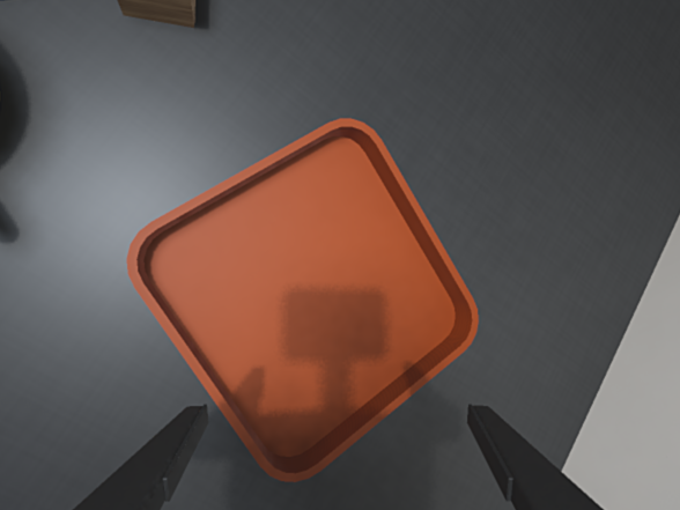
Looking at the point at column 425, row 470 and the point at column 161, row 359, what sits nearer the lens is the point at column 161, row 359.
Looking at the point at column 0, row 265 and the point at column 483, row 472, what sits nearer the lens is the point at column 0, row 265.
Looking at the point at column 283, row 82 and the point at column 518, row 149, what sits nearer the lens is the point at column 283, row 82.
